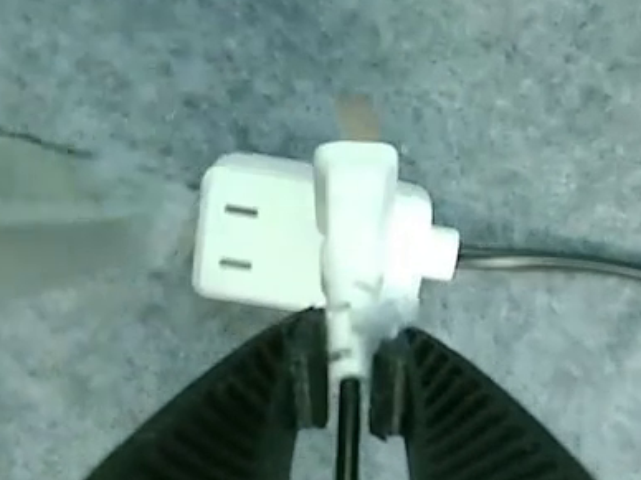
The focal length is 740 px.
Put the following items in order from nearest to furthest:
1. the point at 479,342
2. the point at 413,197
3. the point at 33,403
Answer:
the point at 413,197 < the point at 479,342 < the point at 33,403

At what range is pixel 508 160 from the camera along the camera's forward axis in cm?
16.5

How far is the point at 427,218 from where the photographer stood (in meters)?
0.15

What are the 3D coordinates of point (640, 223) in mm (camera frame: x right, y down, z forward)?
(73, -4, 165)

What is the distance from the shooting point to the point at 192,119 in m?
0.17

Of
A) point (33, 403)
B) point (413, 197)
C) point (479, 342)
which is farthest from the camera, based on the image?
point (33, 403)

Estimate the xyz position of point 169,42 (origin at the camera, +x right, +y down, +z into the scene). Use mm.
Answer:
(-33, -44, 167)

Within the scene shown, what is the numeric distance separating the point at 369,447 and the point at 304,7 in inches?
4.38

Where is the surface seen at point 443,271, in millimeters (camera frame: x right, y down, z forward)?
(27, 7, 164)

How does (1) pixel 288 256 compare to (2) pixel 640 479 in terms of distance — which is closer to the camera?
(1) pixel 288 256

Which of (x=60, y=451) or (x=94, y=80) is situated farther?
(x=60, y=451)

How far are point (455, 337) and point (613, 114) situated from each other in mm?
65

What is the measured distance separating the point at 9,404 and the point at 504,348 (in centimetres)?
12.8

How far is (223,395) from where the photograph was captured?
0.350 ft

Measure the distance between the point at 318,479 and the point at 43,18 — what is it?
130mm

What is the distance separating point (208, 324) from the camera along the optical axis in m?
0.19

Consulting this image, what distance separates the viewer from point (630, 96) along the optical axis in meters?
0.16

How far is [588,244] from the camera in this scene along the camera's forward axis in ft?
0.55

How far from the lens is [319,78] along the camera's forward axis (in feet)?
0.54

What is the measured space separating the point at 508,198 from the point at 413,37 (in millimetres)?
43

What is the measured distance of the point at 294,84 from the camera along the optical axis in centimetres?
16.6

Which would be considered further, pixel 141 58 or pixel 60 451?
pixel 60 451

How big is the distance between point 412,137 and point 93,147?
73 mm
